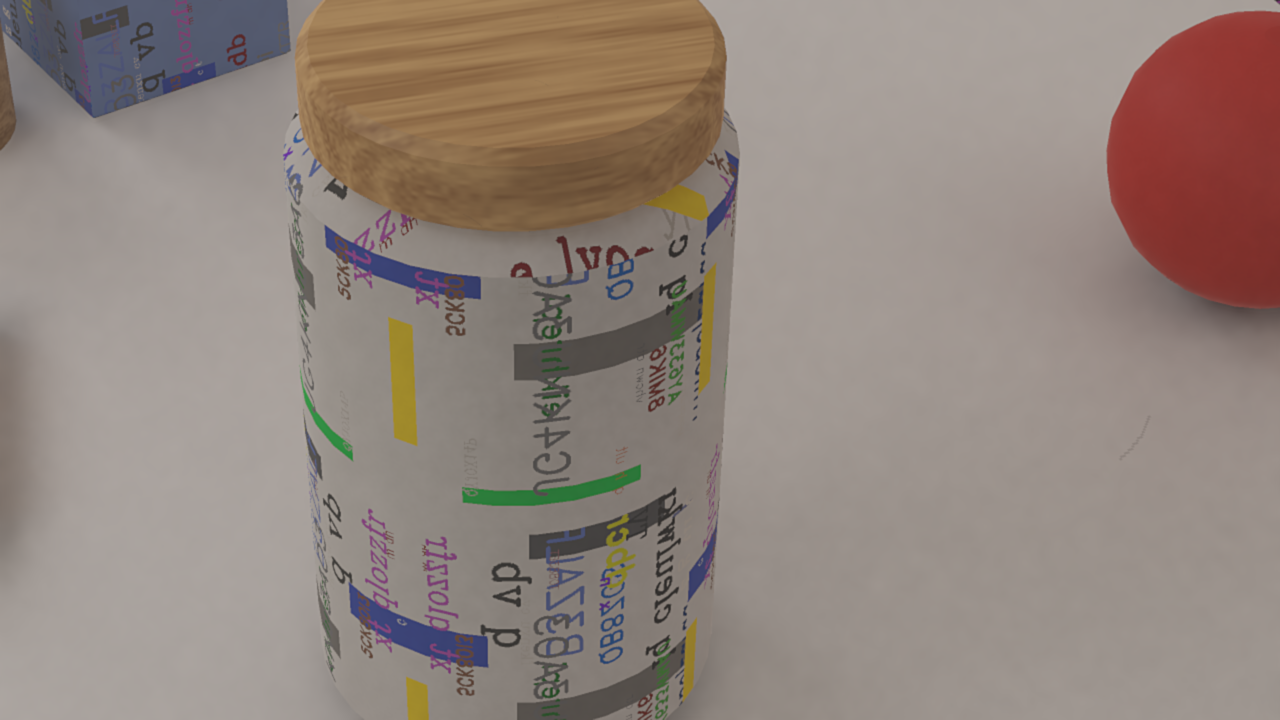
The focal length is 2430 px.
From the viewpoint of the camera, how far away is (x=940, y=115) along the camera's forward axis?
61.8 centimetres

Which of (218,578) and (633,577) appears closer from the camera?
(633,577)

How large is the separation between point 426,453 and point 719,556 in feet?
0.366

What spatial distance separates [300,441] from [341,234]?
0.477 feet

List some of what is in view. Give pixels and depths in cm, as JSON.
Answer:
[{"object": "jar", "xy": [513, 349], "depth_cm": 37.4}]

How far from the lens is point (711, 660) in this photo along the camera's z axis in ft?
1.520

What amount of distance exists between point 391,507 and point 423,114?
2.84 inches

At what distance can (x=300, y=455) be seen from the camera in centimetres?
50.7

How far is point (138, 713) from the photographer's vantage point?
44.9 centimetres

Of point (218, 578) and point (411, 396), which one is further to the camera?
point (218, 578)

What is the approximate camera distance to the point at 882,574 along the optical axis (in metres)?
0.483

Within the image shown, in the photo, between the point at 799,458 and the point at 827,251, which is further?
the point at 827,251

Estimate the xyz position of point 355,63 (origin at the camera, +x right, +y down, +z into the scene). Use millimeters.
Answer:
(-44, -46, 374)

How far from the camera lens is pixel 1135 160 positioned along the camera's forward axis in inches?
21.02

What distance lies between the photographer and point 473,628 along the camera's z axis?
0.411m

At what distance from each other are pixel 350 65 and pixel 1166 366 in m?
0.235

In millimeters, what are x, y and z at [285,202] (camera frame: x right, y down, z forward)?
(-85, -38, 580)

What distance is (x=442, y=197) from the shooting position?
36.1cm
